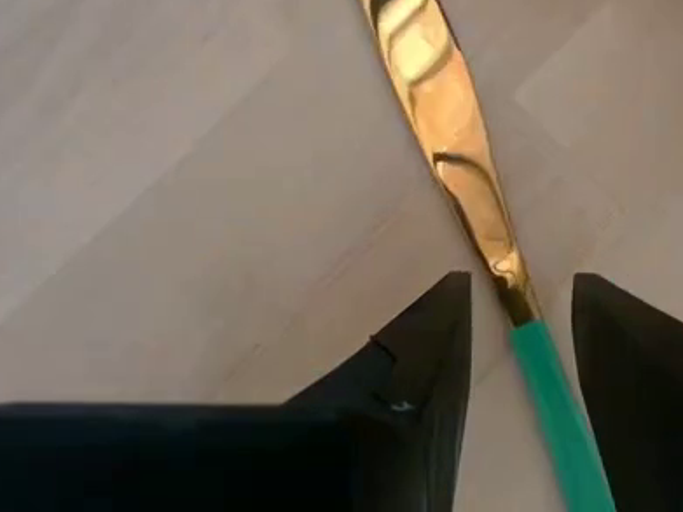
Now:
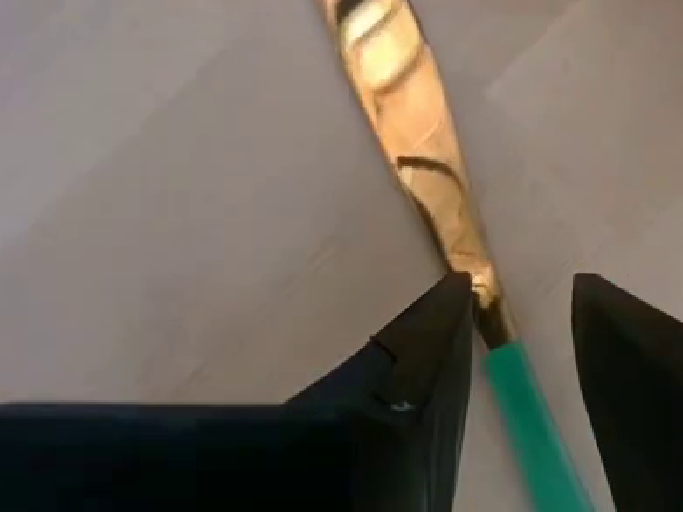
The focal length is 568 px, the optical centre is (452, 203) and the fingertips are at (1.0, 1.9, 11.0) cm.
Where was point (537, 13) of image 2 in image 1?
[562, 18]
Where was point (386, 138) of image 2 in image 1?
[422, 134]
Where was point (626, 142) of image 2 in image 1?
[645, 138]
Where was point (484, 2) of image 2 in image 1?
[514, 6]
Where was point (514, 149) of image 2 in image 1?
[541, 144]
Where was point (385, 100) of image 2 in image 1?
[422, 99]
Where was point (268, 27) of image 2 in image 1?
[318, 37]
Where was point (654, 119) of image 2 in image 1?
[671, 117]
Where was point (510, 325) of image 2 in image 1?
[533, 306]
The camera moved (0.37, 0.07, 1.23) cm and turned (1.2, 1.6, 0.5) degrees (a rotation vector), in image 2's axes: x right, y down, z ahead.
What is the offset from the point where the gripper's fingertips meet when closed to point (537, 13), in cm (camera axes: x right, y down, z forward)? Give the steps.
Same point in image 1: (562, 18)
Lens distortion: small
Without the rotation = (562, 18) rotated by (-1.2, -1.6, -0.5) degrees = (543, 31)
Parallax in y = 31 - 13 = 18 px
Pixels from centre = 31 - 203 = -172 px
Depth = (focal length * move down - pixels from centre * move ahead) / parallax = (568 * 0.07 - (-172) * 1.23) / 18 = (39.76 - (-211.56)) / 18 = 251.32 / 18 = 14.0 cm
Right of the camera = (x - centre x) * depth / focal length = (537 - 452) * 14.0 / 568 = 2.1 cm
Down from the camera = (y - centre y) * depth / focal length = (13 - 203) * 14.0 / 568 = -4.7 cm
From the fingertips = (right, down, depth) - fingertips = (2.1, -4.7, 14.0) - (1.0, 1.9, 11.0) = (1.1, -6.6, 3.0) cm
If I closed now, would that point be between the fingertips? no
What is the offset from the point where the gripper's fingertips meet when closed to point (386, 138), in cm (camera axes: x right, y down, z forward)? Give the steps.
Same point in image 1: (422, 134)
Lens distortion: small
Without the rotation = (422, 134) rotated by (-1.2, -1.6, -0.5) degrees = (406, 146)
Parallax in x = 406 - 386 = 20 px
Pixels from centre = 406 - 452 = -46 px
Depth = (focal length * move right - pixels from centre * move ahead) / parallax = (568 * 0.37 - (-46) * 1.23) / 20 = (210.16 - (-56.58)) / 20 = 266.74 / 20 = 13.3 cm
Right of the camera = (x - centre x) * depth / focal length = (386 - 452) * 13.3 / 568 = -1.5 cm
Down from the camera = (y - centre y) * depth / focal length = (138 - 203) * 13.3 / 568 = -1.5 cm
From the fingertips = (right, down, depth) - fingertips = (-1.5, -1.5, 13.3) - (1.0, 1.9, 11.0) = (-2.5, -3.4, 2.3) cm
If I closed now, would that point be between the fingertips? no
